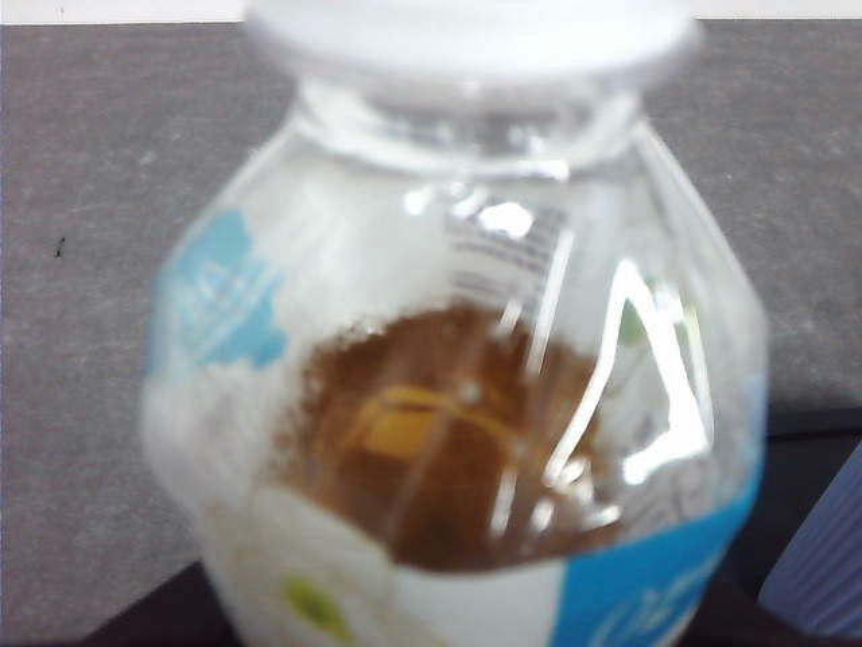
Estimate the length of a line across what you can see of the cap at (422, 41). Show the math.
Actual span ≈ 36.8 cm
Endpoints: (264, 41), (688, 41)
Apparent span = 688 - 264 = 424 px
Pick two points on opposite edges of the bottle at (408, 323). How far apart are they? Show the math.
Actual span ≈ 30.3 cm
Endpoints: (152, 323), (764, 323)
Apparent span = 764 - 152 = 612 px
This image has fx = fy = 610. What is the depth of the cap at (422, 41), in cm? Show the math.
Depth = focal length × actual span / apparent span = 610 × 36.8 / 424 = 52.9 cm
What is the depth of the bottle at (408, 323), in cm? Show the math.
Depth = focal length × actual span / apparent span = 610 × 30.3 / 612 = 30.2 cm
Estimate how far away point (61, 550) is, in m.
0.220
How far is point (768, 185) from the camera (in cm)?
39.8
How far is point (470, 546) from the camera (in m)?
0.162
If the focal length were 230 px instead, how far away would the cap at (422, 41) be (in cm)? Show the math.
Depth = focal length × actual span / apparent span = 230 × 36.8 / 424 = 20.0 cm
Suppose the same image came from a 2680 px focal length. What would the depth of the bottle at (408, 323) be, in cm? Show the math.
Depth = focal length × actual span / apparent span = 2680 × 30.3 / 612 = 132.7 cm
